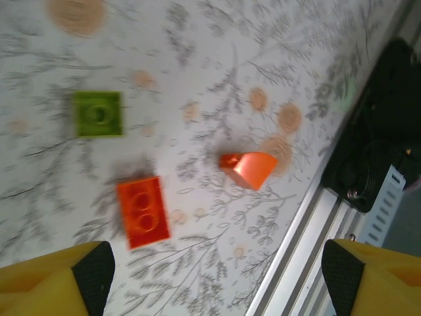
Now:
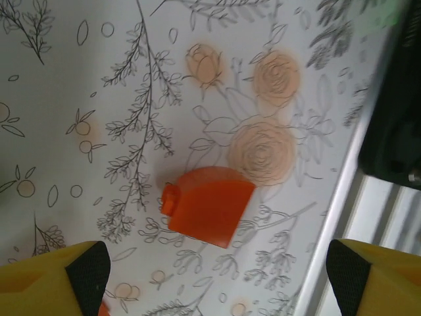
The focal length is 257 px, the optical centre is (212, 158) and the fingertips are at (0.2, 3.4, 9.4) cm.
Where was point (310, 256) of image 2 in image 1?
[287, 229]
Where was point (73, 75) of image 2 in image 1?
[193, 81]
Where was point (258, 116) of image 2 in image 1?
[277, 134]
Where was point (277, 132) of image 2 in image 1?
[284, 146]
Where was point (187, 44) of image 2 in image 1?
[252, 85]
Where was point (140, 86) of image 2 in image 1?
[224, 98]
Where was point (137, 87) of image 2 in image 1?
[222, 97]
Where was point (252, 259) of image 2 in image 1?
[254, 219]
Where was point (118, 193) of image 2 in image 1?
[194, 152]
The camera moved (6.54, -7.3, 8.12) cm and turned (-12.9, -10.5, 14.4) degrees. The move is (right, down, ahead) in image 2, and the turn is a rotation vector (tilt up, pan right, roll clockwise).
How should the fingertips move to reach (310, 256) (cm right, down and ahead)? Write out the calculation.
In image 1: (287, 229)
Lens distortion: small
Corrected for the turn = (287, 229) rotated by (12.9, 10.5, -14.4) degrees = (347, 145)
Disparity in y = 145 - 256 = -111 px
Pixels from centre = 145 - 158 = -13 px
Depth = (focal length * move down - pixels from centre * move ahead) / disparity = (257 * (-7.3) - (-13) * 8.12) / (-111) = (-1876.1 - (-105.56)) / (-111) = -1770.54 / (-111) = 16.0 cm
Right of the camera = (x - centre x) * depth / focal length = (310 - 212) * 16.0 / 257 = 6.1 cm
Down from the camera = (y - centre y) * depth / focal length = (256 - 158) * 16.0 / 257 = 6.1 cm
Offset = (right, down, depth) - fingertips = (6.1, 6.1, 16.0) - (0.2, 3.4, 9.4) = (5.9, 2.7, 6.6) cm
Is that point where the fingertips would close? no
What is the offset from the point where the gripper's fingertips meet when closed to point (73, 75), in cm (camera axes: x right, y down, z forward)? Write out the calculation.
In image 1: (193, 81)
Lens distortion: small
Corrected for the turn = (193, 81) rotated by (12.9, 10.5, -14.4) degrees = (212, 15)
Disparity in x = 212 - 73 = 139 px
Pixels from centre = 212 - 212 = 0 px
Depth = (focal length * move right - pixels from centre * move ahead) / disparity = (257 * 6.54 - 0 * 8.12) / 139 = (1680.78 - 0) / 139 = 1680.78 / 139 = 12.1 cm
Right of the camera = (x - centre x) * depth / focal length = (73 - 212) * 12.1 / 257 = -6.5 cm
Down from the camera = (y - centre y) * depth / focal length = (75 - 158) * 12.1 / 257 = -3.9 cm
Offset = (right, down, depth) - fingertips = (-6.5, -3.9, 12.1) - (0.2, 3.4, 9.4) = (-6.7, -7.3, 2.7) cm
Is that point where the fingertips would close? no
